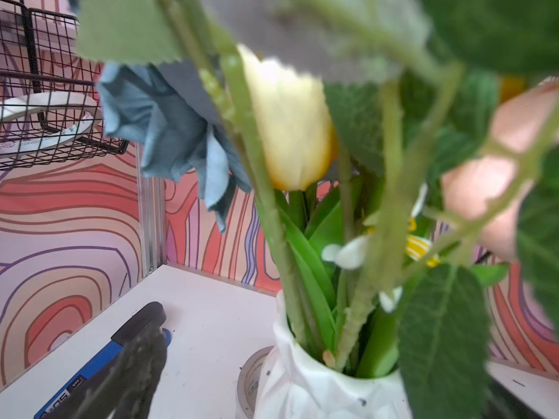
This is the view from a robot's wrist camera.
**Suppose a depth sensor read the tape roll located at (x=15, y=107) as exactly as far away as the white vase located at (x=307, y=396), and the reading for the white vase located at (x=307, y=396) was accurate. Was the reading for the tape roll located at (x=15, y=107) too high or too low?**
too low

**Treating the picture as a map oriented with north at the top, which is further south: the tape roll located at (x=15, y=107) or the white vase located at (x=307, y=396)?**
the white vase

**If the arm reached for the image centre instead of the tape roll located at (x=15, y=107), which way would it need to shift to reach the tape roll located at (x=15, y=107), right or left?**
left

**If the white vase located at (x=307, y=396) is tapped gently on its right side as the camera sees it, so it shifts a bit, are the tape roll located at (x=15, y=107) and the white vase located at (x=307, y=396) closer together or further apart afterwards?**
closer together

